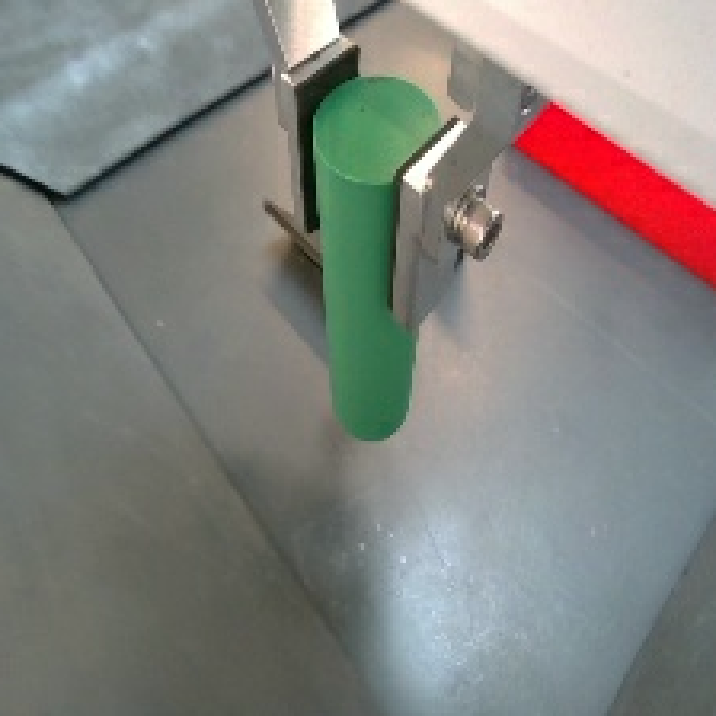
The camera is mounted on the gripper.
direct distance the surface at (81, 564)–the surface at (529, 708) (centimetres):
21.9
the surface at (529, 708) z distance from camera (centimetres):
25.4
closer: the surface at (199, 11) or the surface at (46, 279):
surface at (46, 279)
